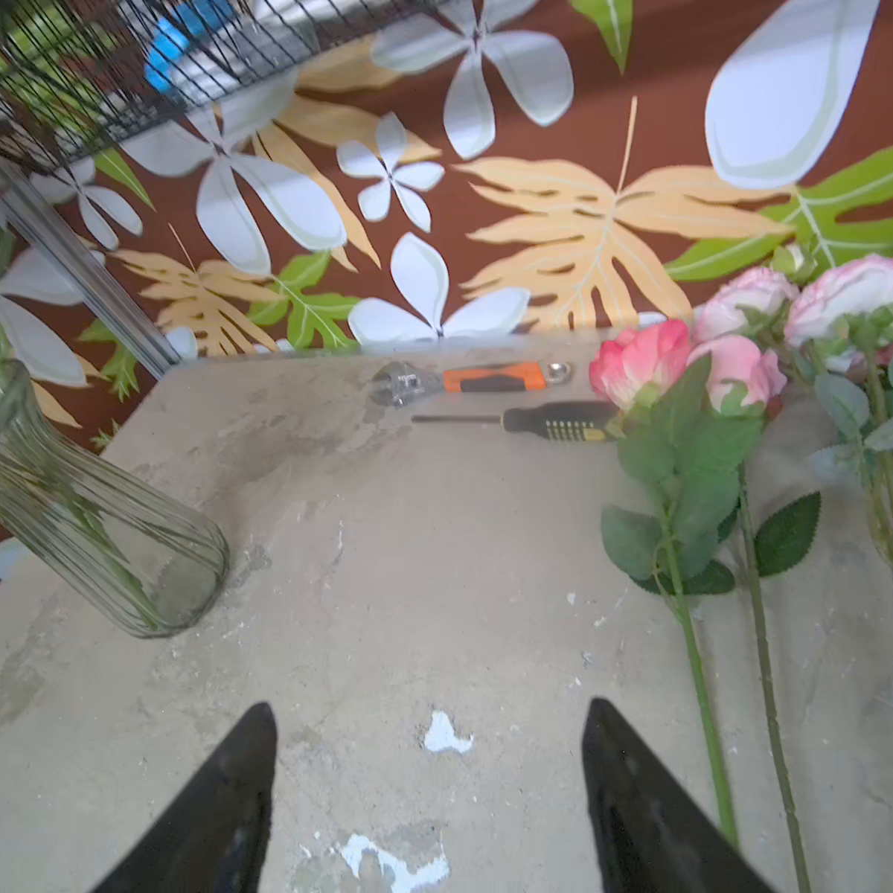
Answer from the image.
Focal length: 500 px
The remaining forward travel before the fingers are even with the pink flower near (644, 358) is 26.9 centimetres.
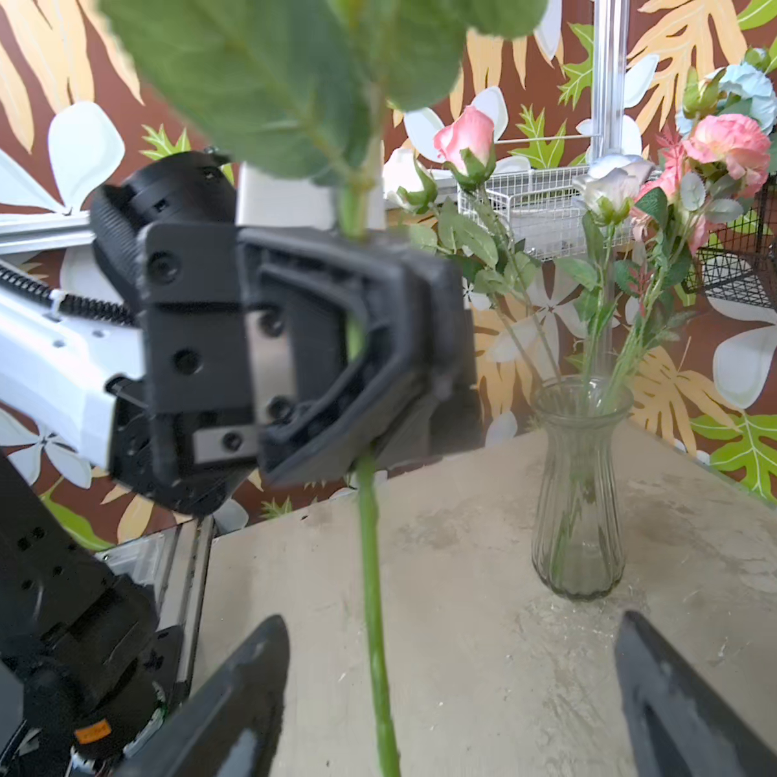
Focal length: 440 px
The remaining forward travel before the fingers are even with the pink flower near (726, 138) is 32.1 centimetres.
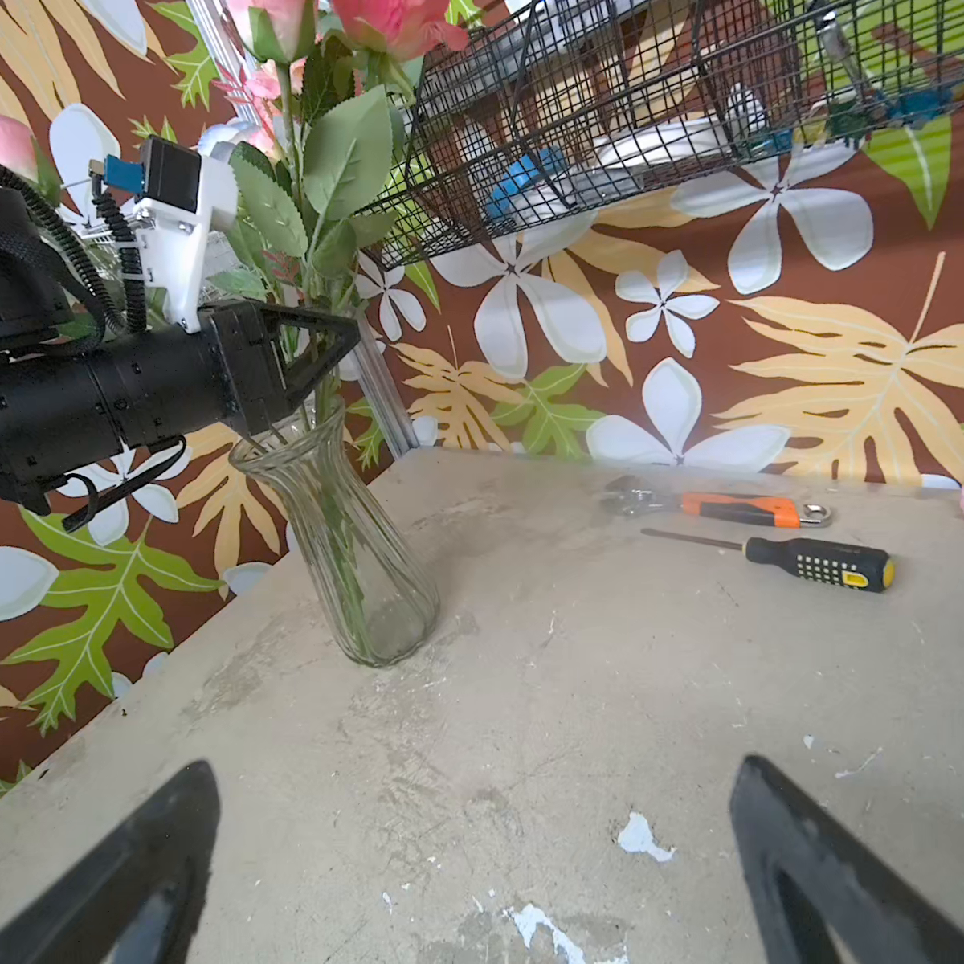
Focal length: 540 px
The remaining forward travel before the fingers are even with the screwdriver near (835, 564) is 25.0 centimetres.
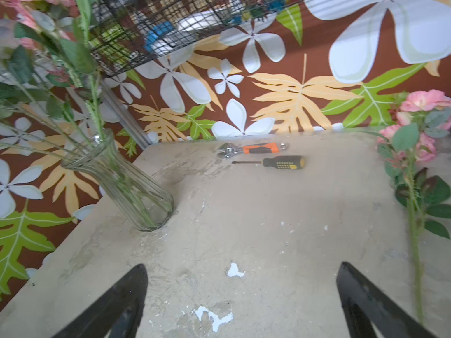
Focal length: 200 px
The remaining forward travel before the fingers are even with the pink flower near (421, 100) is 26.1 centimetres.
